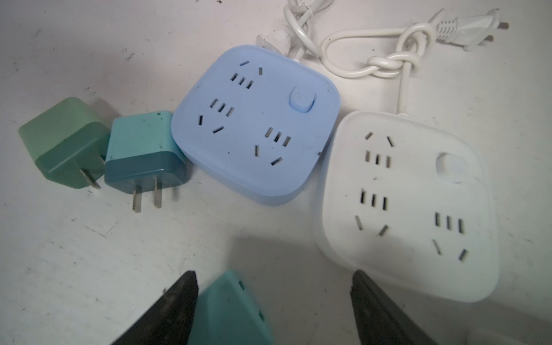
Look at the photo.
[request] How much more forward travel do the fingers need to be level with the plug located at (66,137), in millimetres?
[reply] Approximately 56 millimetres.
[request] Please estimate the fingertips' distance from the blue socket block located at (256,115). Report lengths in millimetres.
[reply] The blue socket block located at (256,115) is 90 millimetres away.
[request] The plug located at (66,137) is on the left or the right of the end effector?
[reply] From what I can see, left.
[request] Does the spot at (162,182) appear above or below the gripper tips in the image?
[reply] The spot at (162,182) appears above the gripper tips in the image.
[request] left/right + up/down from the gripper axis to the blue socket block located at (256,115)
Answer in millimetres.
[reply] In gripper coordinates, pointing the fingers straight at the blue socket block located at (256,115) calls for a shift of 11 millimetres left and 60 millimetres up.
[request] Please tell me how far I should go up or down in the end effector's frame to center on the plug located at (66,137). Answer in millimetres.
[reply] The up/down move of the end effector in its own frame that lines it up with the plug located at (66,137) is 50 millimetres up.
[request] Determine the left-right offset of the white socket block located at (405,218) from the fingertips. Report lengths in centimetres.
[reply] That's 7.3 centimetres right.
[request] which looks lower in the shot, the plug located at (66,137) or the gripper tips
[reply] The gripper tips are lower in the shot.
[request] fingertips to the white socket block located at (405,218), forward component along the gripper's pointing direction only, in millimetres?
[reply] Around 22 millimetres forward.
